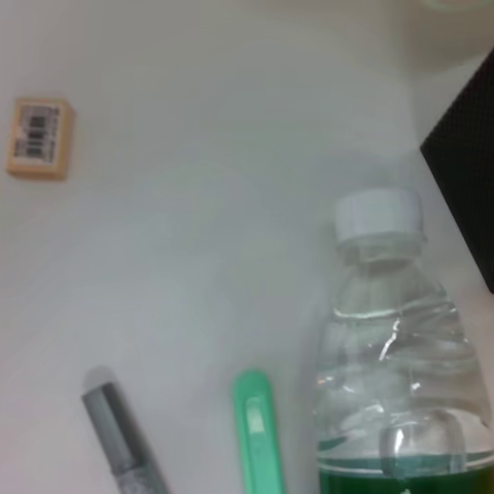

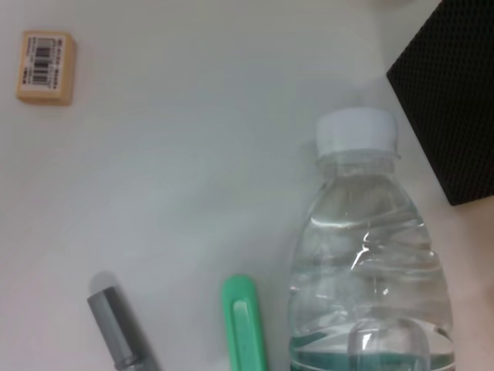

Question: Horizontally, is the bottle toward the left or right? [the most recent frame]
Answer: Right

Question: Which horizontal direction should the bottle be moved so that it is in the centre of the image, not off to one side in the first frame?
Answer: Left

